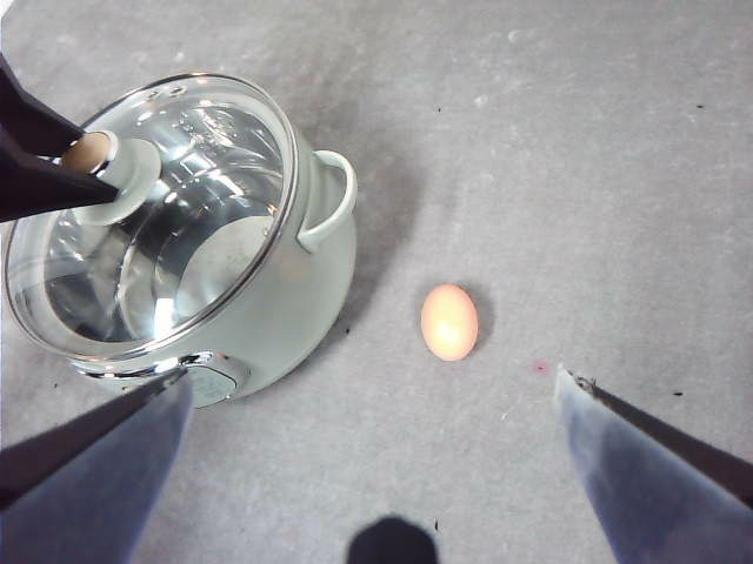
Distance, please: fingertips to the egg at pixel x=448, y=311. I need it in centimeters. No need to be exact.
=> About 26 centimeters
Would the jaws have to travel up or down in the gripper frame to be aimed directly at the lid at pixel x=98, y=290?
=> Down
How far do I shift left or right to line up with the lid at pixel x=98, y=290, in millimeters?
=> Left: 239 millimeters
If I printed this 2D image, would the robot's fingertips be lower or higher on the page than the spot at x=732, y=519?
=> Higher
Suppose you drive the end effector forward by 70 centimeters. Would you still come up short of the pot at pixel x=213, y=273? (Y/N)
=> N
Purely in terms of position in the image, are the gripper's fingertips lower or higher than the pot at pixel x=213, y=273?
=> Lower
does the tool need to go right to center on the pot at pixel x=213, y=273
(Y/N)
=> N
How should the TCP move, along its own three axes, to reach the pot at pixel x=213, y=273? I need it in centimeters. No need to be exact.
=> Left: 15 centimeters, then down: 9 centimeters, then forward: 33 centimeters
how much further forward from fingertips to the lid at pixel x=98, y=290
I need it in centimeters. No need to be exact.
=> About 30 centimeters
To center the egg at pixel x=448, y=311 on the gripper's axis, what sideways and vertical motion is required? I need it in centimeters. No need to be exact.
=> Right: 5 centimeters, then down: 9 centimeters
